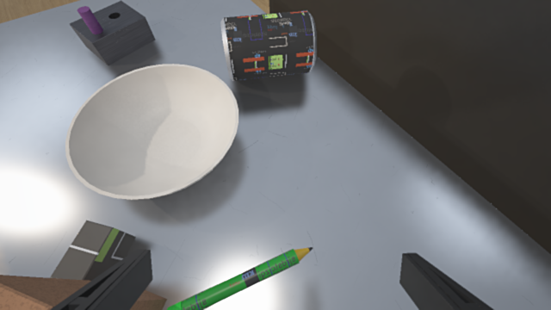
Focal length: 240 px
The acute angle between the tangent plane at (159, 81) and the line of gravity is 32 deg.
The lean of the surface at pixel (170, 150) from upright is 90 deg.
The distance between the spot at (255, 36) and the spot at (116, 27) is 0.204 m.
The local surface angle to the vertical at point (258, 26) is 75 deg.
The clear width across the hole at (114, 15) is 0.016 m.
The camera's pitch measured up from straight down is 30 deg.
